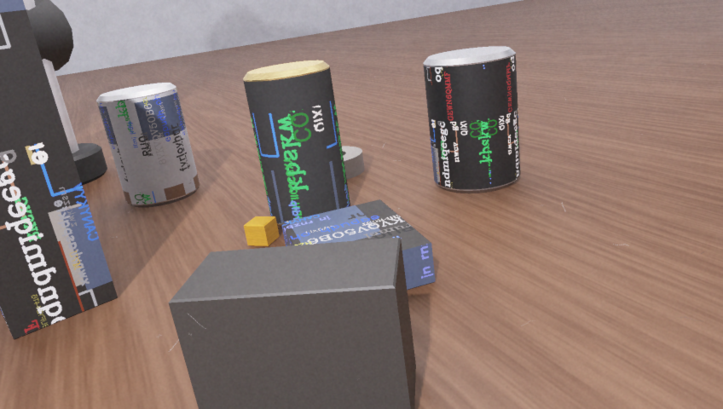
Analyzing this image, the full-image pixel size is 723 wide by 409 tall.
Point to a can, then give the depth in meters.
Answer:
[473, 118], 0.440 meters

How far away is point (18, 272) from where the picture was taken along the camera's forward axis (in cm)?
33.1

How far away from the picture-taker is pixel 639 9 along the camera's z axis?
1.971 m

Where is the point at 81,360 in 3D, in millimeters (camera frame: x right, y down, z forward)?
(-151, 85, 305)

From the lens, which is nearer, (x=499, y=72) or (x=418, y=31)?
(x=499, y=72)

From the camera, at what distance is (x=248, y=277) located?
0.726 ft

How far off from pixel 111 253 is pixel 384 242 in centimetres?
29.9

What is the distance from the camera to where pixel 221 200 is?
21.29 inches

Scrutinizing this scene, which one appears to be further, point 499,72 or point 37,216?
point 499,72

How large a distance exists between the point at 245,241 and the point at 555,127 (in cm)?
38.1

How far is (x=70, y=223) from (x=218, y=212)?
6.76 inches

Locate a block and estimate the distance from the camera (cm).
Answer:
(261, 231), 41.5 cm

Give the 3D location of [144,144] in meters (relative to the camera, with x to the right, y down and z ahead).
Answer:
(-0.203, -0.056, 0.527)

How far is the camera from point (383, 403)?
21.7 cm

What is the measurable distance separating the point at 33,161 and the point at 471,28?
2.083 meters

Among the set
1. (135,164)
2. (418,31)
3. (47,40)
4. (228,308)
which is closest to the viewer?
(228,308)

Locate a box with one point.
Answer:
(299, 327)

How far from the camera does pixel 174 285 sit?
0.378 m

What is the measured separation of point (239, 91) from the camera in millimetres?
1314

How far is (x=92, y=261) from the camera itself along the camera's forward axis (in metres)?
0.356
